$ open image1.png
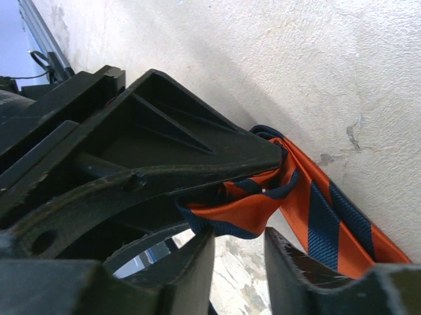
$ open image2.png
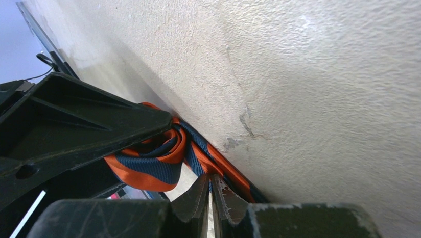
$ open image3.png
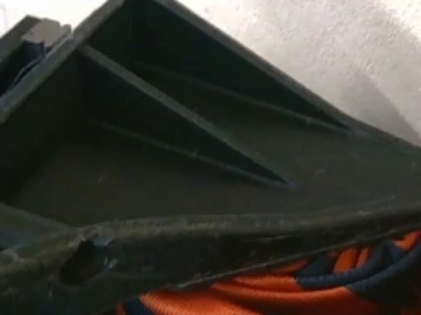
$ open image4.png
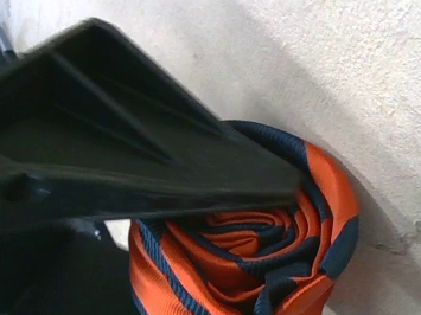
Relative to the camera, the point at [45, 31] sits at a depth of 42cm.
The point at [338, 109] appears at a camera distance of 16cm.
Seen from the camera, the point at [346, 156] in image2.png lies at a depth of 7cm.
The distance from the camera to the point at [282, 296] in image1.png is 7cm.
